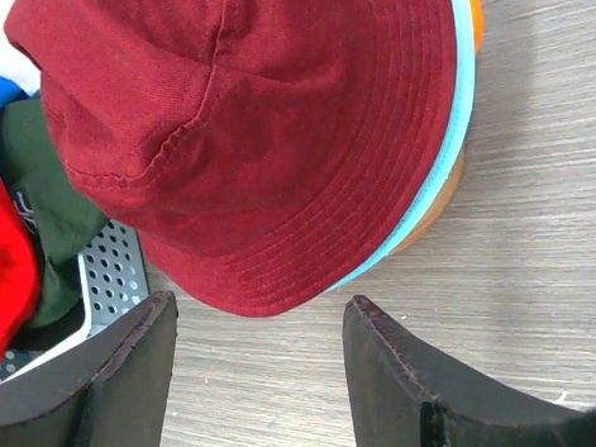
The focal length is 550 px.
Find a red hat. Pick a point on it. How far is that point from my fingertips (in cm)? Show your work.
Where the fingertips would meet: pixel (255, 306), depth: about 14.9 cm
Red hat: pixel (241, 50), depth: about 20.8 cm
Forward = object depth - fingertip depth = 20.8 - 14.9 = 5.9 cm
Right of the fingertips: about -0.7 cm
Down from the fingertips: about -9.0 cm
Distance = sqrt(forward^2 + right^2 + down^2) = sqrt(5.9^2 + (-0.7)^2 + (-9.0)^2) = 10.8 cm
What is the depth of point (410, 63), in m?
0.260
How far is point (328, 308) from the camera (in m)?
0.401
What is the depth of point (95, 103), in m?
0.202
